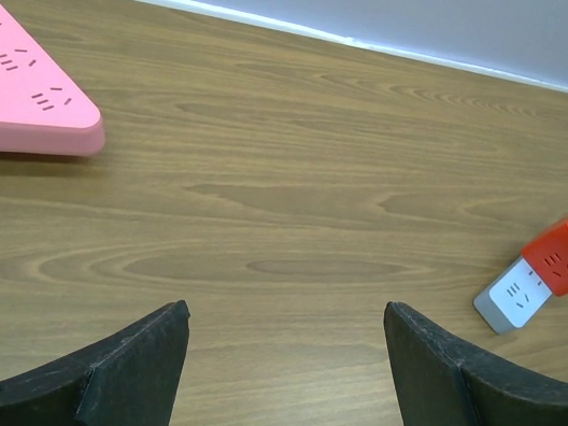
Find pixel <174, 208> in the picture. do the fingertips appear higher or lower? lower
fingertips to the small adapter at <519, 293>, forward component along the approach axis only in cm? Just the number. 14.8
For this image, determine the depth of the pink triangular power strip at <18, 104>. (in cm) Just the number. 28.5
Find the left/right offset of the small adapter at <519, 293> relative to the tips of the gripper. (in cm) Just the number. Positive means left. -21.3
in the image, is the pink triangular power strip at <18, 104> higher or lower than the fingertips higher
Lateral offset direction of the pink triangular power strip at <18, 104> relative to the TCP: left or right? left
